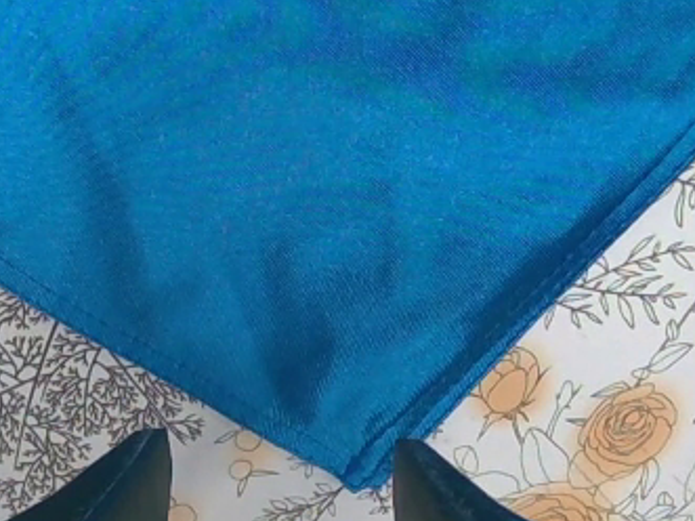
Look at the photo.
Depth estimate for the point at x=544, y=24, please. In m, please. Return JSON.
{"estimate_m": 0.178}
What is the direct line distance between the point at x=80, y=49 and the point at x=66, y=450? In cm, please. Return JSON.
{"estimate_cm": 9.4}
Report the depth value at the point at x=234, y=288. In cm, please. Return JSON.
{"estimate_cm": 18.5}
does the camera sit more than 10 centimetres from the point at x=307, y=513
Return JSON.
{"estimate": true}
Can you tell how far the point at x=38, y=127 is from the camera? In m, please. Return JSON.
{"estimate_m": 0.166}
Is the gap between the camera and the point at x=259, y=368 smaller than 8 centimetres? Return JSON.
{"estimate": false}
